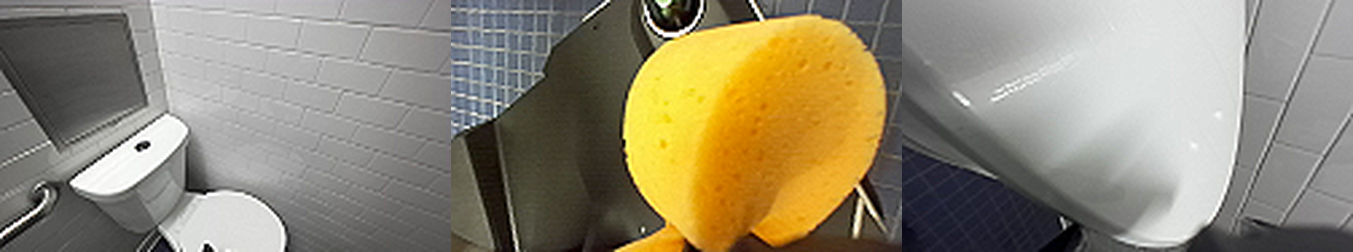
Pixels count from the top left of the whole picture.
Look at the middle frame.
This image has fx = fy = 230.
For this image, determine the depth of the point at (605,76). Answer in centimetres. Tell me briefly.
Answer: 24.6 cm or so.
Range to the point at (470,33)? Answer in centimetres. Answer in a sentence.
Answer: The camera is 70.6 cm from the point at (470,33).
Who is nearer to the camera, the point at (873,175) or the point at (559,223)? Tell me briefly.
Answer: Should be the point at (559,223).
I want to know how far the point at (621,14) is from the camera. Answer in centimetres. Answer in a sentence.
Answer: It's 23.0 cm away.
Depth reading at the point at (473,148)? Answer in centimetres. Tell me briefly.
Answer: Approximately 35.7 cm.
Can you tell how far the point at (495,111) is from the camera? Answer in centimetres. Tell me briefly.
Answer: Depth: 71.8 cm.
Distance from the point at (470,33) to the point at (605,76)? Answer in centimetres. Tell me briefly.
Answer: 74.5 cm
